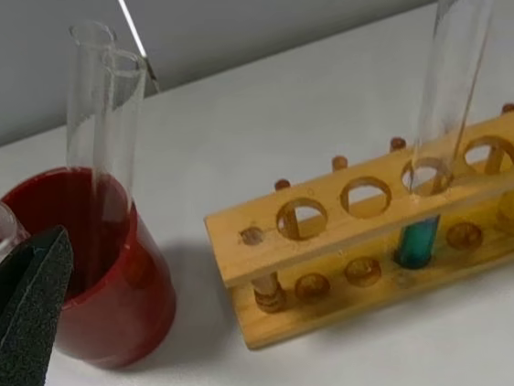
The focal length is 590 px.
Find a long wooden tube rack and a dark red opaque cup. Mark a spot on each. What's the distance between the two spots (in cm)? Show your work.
Long wooden tube rack: pixel (308, 236), depth: about 27.0 cm
Dark red opaque cup: pixel (117, 314), depth: about 28.5 cm
Difference across the image: about 9.8 cm
Depth difference = 28.5 - 27.0 = 1.5 cm
Straight-line distance = sqrt(difference across the image^2 + depth difference^2) = sqrt(9.8^2 + 1.5^2) = 9.9 cm
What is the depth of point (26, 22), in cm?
37.5
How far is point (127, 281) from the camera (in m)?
0.274
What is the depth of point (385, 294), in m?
0.316
